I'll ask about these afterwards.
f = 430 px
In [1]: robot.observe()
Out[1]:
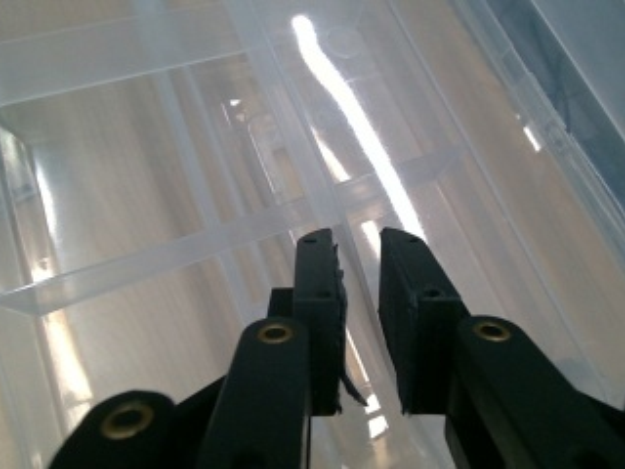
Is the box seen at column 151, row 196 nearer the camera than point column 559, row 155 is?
Yes.

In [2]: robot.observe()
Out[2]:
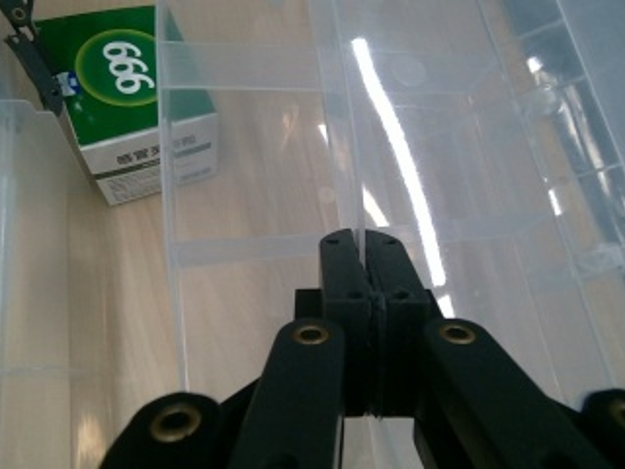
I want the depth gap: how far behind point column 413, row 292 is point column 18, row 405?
Around 6.6 inches, I think.

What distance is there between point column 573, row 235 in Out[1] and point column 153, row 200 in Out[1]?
I'd say 11.4 inches.

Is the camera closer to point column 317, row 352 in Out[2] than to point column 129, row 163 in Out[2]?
Yes.

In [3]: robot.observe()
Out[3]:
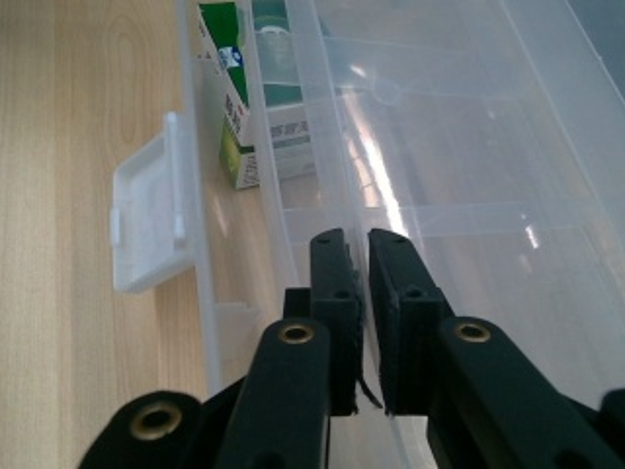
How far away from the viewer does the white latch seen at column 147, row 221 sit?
Close to 7.9 inches.

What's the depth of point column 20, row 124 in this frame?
I'd estimate 10.7 inches.

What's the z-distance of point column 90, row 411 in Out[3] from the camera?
Looks like 8.4 inches.

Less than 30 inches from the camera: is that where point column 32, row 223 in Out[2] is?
Yes.

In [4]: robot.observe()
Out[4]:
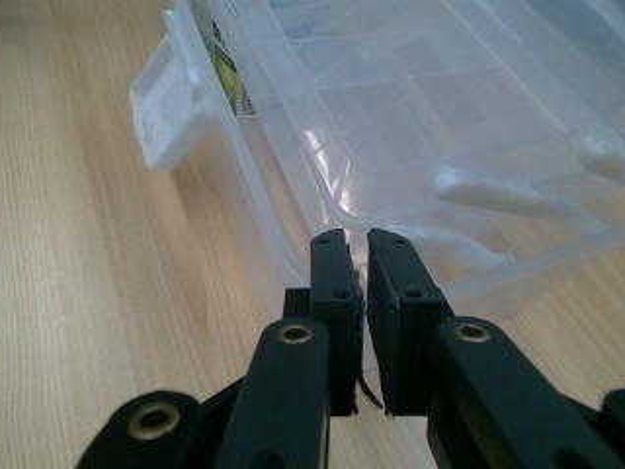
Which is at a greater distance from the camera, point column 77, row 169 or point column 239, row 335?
Point column 77, row 169 is the farther one.

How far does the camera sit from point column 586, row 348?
Looks like 10.0 inches.

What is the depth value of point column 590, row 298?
Somewhere near 10.8 inches.

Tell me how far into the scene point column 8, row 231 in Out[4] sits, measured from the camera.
The depth is 9.6 inches.

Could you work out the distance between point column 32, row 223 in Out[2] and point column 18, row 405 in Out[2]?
It comes to 4.4 inches.

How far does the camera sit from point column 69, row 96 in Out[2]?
I'd estimate 9.2 inches.

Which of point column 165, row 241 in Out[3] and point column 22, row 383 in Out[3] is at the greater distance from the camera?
Point column 22, row 383 in Out[3].

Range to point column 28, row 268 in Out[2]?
10.7 inches or so.

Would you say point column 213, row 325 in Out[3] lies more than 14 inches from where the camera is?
No.

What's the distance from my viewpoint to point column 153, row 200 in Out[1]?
It's about 10.5 inches away.

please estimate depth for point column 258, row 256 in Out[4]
It's roughly 10.1 inches from the lens.

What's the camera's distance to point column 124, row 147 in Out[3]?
Maybe 11.2 inches.

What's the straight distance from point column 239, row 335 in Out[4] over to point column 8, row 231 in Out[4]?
I get 5.7 inches.

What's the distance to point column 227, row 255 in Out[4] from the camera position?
About 10.0 inches.

